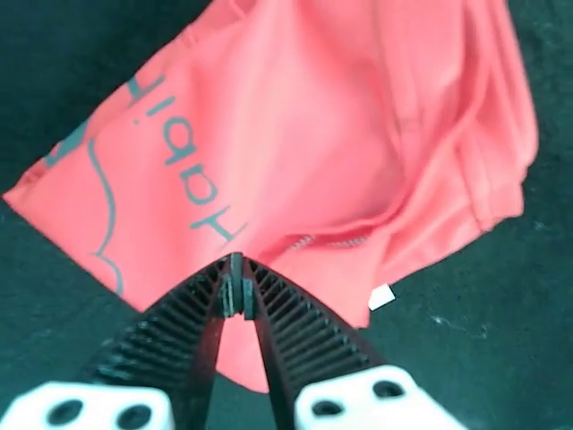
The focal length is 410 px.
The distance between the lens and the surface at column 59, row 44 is 172 millimetres.
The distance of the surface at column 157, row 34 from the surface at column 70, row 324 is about 160 millimetres.
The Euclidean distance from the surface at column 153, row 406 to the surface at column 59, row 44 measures 161 millimetres.
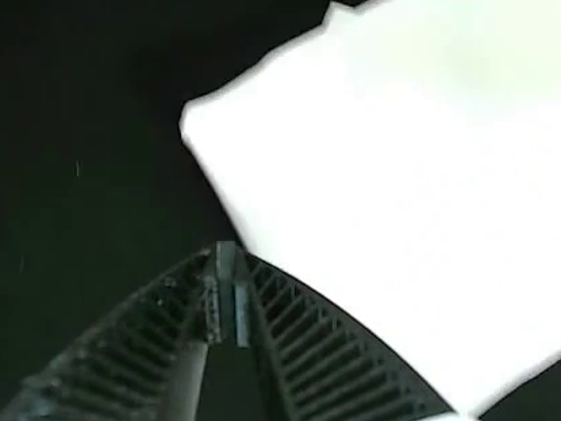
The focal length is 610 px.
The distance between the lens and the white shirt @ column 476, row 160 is 243 millimetres.
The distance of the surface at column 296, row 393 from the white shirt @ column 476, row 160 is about 174 millimetres.
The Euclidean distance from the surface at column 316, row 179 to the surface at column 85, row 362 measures 157 millimetres.
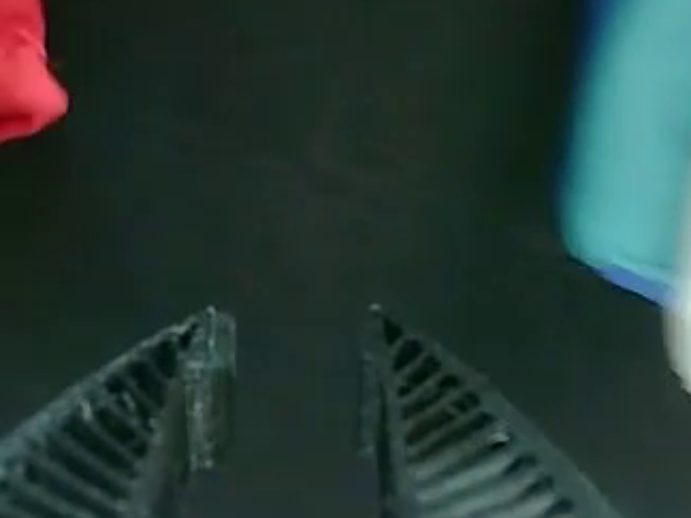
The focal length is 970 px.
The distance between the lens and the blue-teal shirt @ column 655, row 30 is 227 millimetres.
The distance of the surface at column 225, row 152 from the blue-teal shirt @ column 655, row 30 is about 107 millimetres.
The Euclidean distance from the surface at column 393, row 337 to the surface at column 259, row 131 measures 129 millimetres.
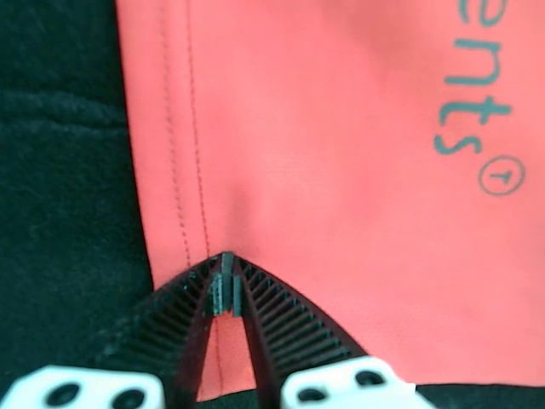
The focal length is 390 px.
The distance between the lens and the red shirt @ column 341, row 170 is 132 millimetres.
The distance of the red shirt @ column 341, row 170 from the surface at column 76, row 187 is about 87 millimetres.
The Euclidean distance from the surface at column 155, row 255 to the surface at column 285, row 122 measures 62 millimetres.
